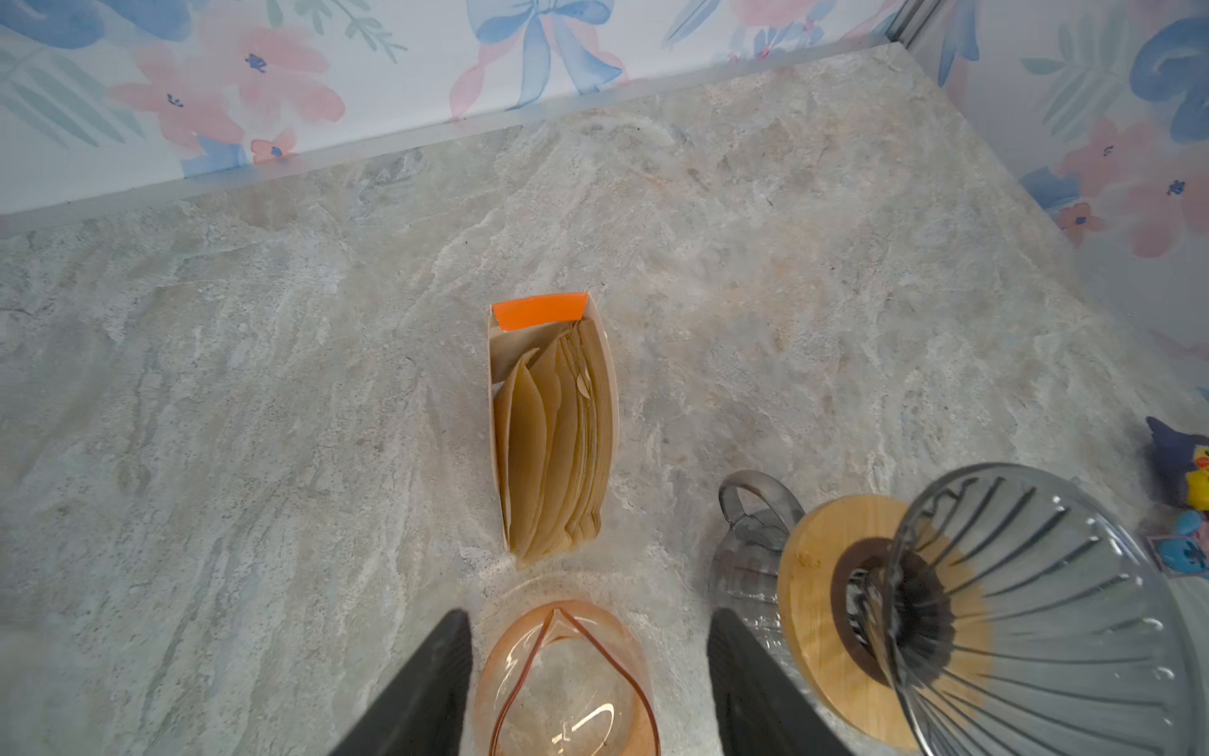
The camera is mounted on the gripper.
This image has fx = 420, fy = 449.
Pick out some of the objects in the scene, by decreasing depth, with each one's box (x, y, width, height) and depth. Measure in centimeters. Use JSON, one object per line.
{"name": "glass pitcher with handle", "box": [710, 470, 99, 223], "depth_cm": 26.5}
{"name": "round wooden ring", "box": [778, 495, 139, 255], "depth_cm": 20.7}

